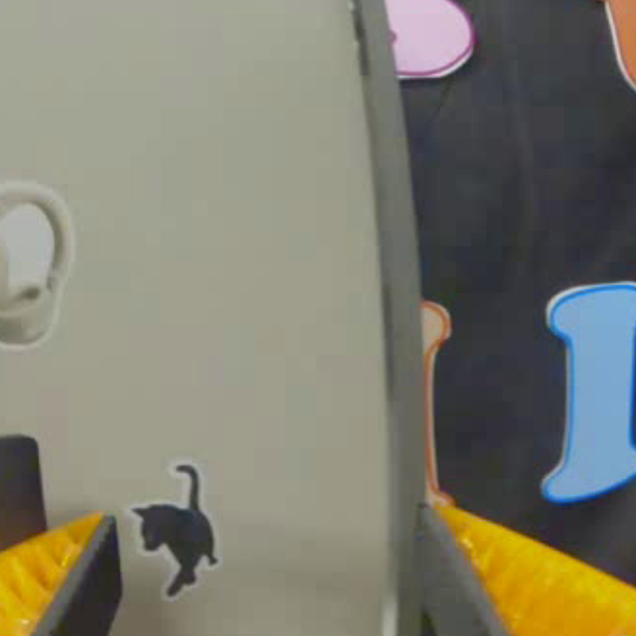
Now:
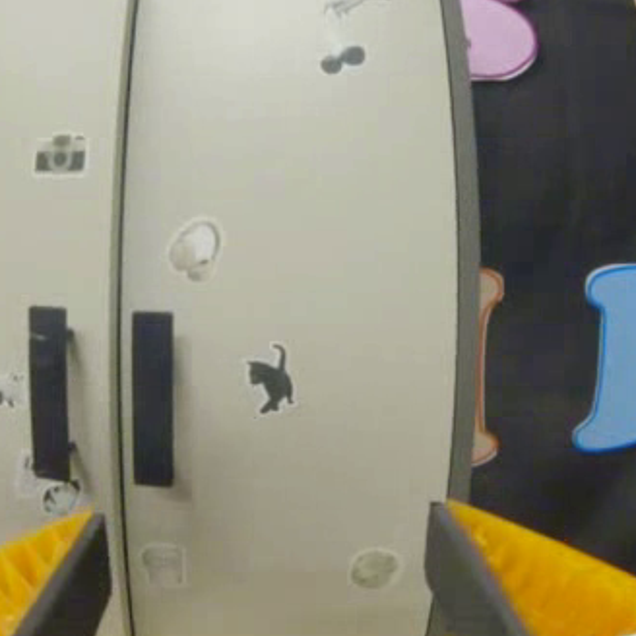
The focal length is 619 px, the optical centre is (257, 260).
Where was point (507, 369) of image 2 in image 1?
[460, 414]
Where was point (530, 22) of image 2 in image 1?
[464, 11]
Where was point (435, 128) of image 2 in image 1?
[347, 107]
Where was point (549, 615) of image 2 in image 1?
on the gripper
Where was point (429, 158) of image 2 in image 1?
[339, 149]
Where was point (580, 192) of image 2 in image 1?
[533, 204]
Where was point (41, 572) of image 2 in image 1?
on the gripper
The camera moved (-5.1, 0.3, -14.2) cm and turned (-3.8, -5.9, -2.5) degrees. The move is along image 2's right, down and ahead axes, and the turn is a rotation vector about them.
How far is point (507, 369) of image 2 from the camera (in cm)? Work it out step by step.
Same point in image 1: (460, 414)
Lens distortion: too large to triangulate
Estimated depth: about 80.6 cm
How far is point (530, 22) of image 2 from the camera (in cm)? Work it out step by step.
Same point in image 1: (464, 11)
Lens distortion: too large to triangulate
Estimated depth: about 80.9 cm
